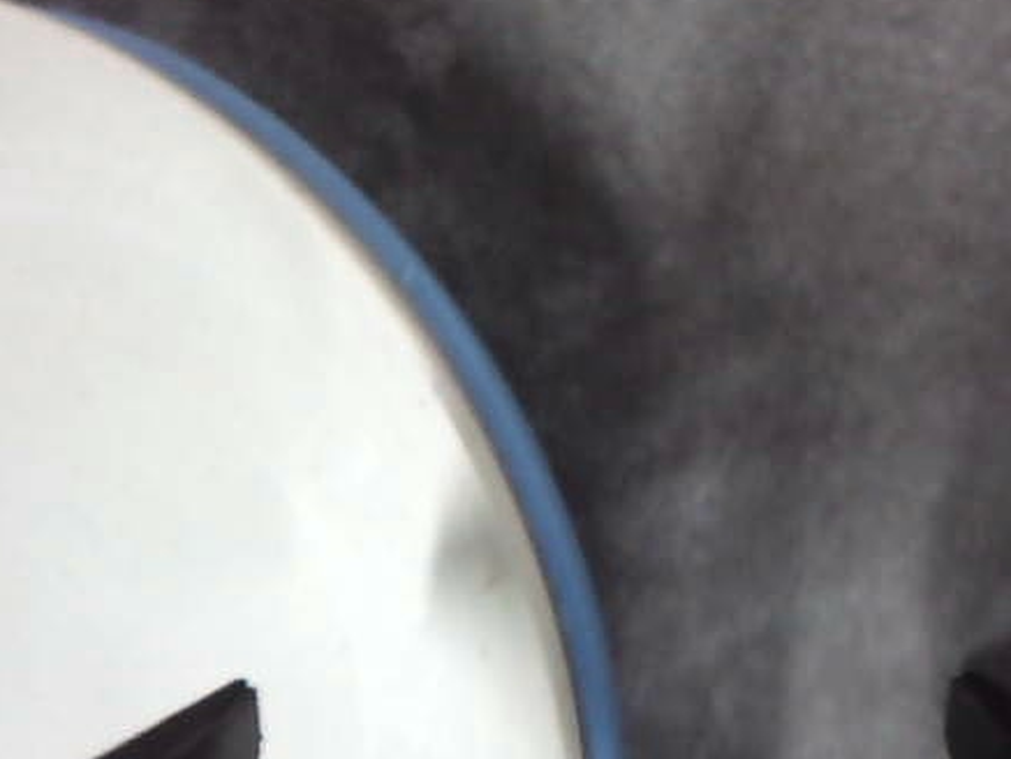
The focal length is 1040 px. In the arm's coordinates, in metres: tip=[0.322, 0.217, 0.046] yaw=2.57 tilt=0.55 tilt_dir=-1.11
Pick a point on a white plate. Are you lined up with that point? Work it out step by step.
White plate: at (172, 454)
Where the gripper would land: (612, 712)
Gap right in the picture ≈ -0.074 m
Gap up in the picture ≈ 0.026 m
Picture right, in the arm's axes = (cos(yaw), sin(yaw)) = (cos(2.57), sin(2.57)) = (-0.841, 0.541)
Picture up, in the arm's axes = (-sin(yaw), cos(yaw)) = (-0.541, -0.841)
Move = gap right · picture right + gap up · picture up = -0.074 · (-0.841, 0.541) + 0.026 · (-0.541, -0.841) = (0.048, -0.062) m
New position = tip + move = (0.322, 0.217) + (0.048, -0.062) = (0.370, 0.155) m
Length of the move = √(0.048² + (-0.062)²) = 0.078 m
Lined up (within 0.02 m)? 0.078 ≥ 0.02, so no
